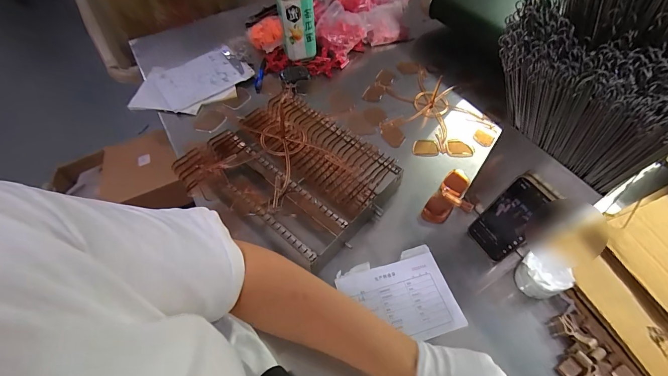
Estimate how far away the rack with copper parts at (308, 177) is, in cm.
58.6
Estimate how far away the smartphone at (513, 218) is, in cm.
52.1
